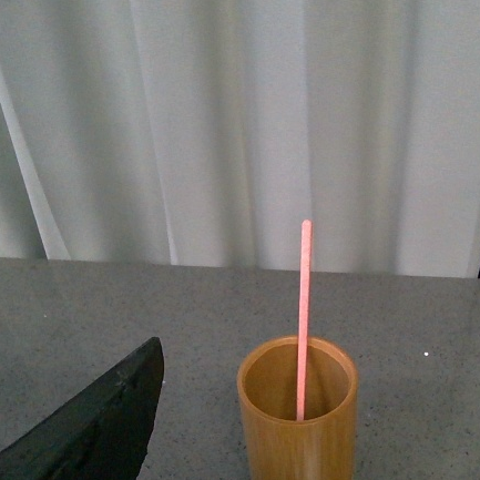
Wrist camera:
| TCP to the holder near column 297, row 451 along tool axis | 10 centimeters |
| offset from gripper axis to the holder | left 1 centimeter, down 18 centimeters |
